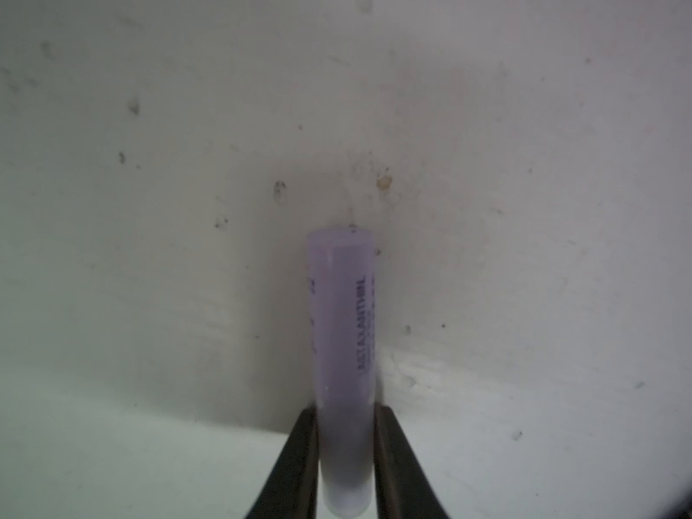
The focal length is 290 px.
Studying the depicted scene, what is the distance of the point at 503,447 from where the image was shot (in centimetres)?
10.5

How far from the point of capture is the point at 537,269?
85mm

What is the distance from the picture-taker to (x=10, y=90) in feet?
0.212

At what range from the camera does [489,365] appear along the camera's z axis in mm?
95

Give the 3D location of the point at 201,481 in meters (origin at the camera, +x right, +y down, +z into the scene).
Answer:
(-0.050, 0.071, 0.101)

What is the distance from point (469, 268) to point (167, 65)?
0.089m

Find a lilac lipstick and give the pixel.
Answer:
[340, 313]

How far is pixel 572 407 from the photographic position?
101 mm

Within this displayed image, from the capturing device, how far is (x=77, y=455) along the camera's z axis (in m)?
0.094

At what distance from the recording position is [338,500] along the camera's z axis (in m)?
0.088

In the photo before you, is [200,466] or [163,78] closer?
[163,78]

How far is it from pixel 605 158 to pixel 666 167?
0.060 ft

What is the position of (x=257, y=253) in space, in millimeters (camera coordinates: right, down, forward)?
(-24, -2, 79)

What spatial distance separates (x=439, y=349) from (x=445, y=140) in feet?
0.191

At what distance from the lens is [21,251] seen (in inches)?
2.93

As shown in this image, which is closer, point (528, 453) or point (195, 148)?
point (195, 148)

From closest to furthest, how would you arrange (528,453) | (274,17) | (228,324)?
(274,17) → (228,324) → (528,453)

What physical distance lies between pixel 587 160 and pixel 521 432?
0.284 feet
